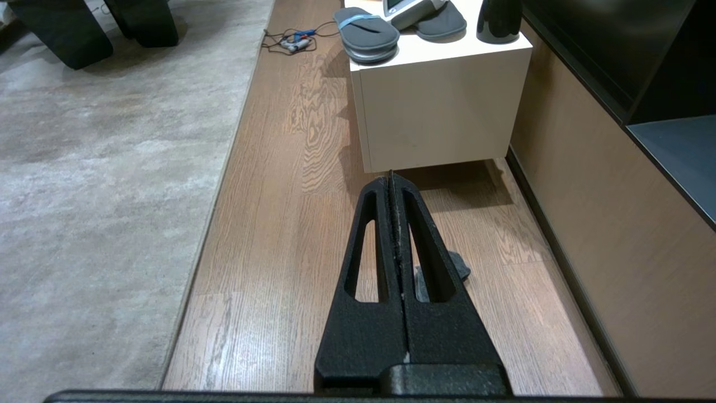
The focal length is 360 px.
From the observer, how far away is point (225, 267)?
94.0 centimetres

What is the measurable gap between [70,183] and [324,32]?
4.282 feet

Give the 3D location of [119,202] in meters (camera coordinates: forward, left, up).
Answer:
(1.144, 0.754, -0.013)

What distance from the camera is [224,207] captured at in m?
1.086

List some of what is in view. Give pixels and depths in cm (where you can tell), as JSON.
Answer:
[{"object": "floor", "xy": [279, 235], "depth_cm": 99.2}, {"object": "cloth", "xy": [459, 265]}]

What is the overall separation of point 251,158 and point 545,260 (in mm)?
944

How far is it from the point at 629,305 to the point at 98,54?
7.912 feet

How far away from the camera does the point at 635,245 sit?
59.9 cm

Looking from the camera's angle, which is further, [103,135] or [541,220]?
[103,135]

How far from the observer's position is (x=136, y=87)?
1.662 metres

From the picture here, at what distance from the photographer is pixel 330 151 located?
1215 millimetres

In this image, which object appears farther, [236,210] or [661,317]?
[236,210]

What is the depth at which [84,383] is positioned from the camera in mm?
779

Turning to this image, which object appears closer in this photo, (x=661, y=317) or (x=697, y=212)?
(x=697, y=212)

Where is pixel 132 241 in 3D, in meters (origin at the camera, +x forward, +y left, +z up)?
(1.028, 0.641, -0.124)

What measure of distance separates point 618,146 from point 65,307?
1281mm

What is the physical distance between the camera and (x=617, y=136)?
0.616 m

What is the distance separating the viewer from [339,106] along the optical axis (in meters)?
1.389
